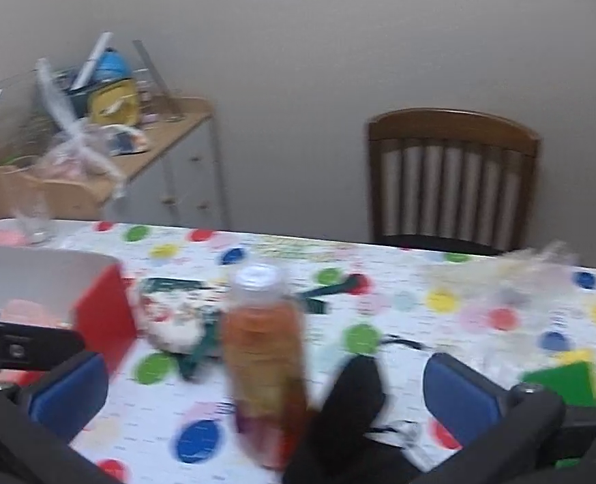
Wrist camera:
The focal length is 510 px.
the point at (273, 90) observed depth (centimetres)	127.4
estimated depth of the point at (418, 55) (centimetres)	115.2
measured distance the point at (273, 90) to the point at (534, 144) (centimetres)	66.4
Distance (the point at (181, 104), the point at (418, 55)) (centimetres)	63.4
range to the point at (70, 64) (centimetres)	119.9
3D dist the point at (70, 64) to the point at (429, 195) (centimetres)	102.1
